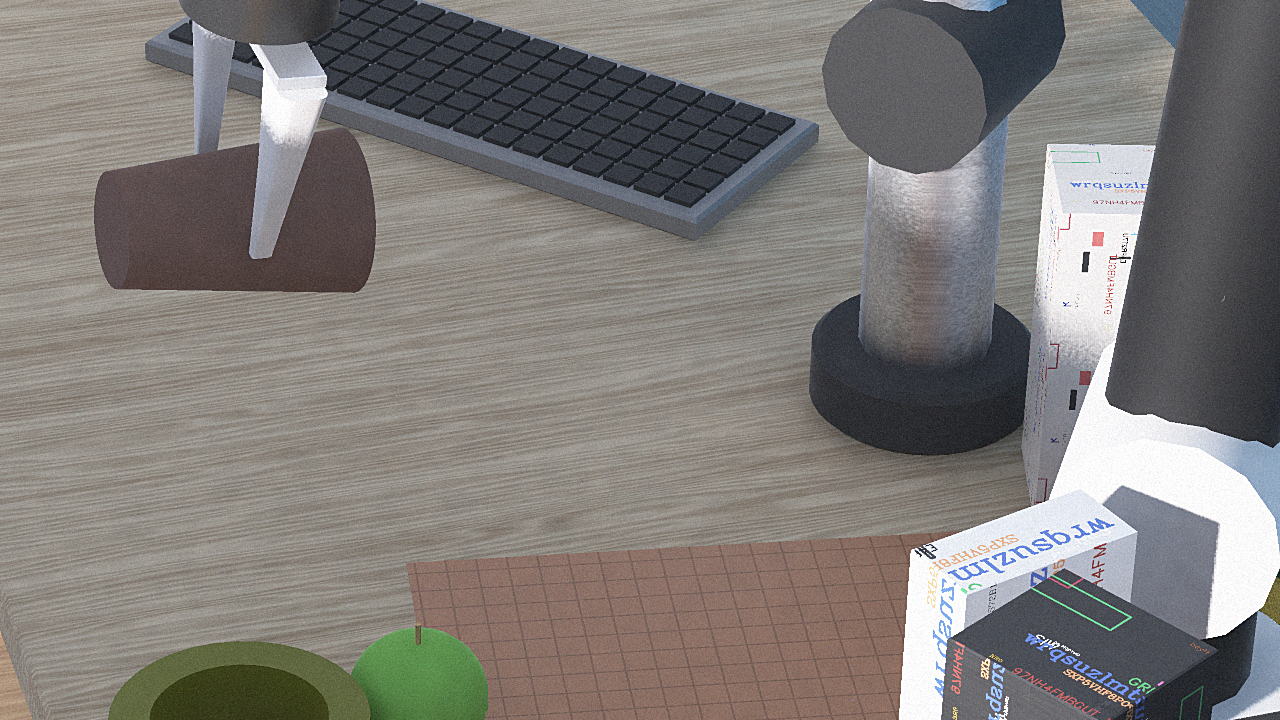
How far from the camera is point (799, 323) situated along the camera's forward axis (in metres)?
2.264

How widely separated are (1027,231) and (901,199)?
24.8 cm

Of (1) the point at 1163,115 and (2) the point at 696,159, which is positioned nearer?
(1) the point at 1163,115

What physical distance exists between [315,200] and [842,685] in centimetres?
32.1

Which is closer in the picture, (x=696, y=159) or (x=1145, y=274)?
(x=1145, y=274)

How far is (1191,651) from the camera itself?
1.680 m

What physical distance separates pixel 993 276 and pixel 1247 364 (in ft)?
1.100

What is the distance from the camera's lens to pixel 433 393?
2.198 meters

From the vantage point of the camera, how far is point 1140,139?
8.005ft

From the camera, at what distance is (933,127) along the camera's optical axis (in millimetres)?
2071

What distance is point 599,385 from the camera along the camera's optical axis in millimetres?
2209

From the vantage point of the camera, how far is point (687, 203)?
2333 millimetres

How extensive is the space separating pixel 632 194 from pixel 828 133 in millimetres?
146

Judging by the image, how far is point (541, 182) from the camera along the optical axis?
2.368 meters

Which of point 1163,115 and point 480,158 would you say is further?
point 480,158

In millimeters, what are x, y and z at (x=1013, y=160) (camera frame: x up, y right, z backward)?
(108, 203, -2416)

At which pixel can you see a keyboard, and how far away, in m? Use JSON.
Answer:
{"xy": [534, 112], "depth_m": 2.413}

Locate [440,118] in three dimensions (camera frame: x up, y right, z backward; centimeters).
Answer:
(13.0, -10.8, -240.4)
